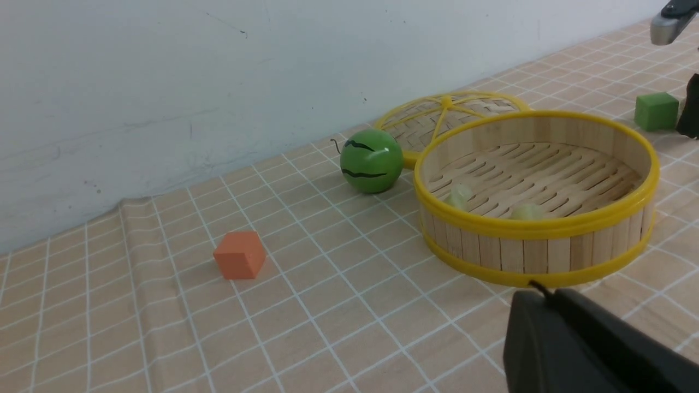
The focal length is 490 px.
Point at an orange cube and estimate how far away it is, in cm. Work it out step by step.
Position in the image: (238, 254)
Edge pixels: (213, 256), (266, 254)
Span in pixels = sqrt((266 - 213)^2 + (256 - 254)^2) = 53 px
Real span ≈ 5.4 cm
Distance from the camera = focal length * real span / span in pixels = 490 * 5.4 / 53 = 49.9 cm
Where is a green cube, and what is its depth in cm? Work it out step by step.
Position in the image: (656, 105)
Edge pixels: (656, 93), (656, 130)
Span in pixels = 130 - 93 = 37 px
Real span ≈ 4.4 cm
Distance from the camera = focal length * real span / span in pixels = 490 * 4.4 / 37 = 58.3 cm
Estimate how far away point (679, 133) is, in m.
0.580
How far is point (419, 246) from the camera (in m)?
0.498
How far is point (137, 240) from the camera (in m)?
0.607
